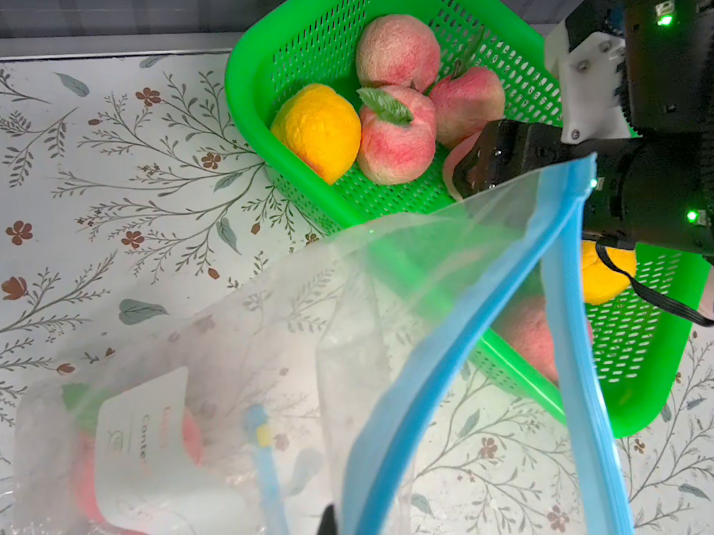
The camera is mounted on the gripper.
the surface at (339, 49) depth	0.39 m
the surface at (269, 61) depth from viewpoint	0.32 m
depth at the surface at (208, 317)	0.32 m
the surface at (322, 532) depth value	0.08 m
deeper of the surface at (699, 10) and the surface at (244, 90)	the surface at (244, 90)
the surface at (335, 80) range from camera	0.41 m
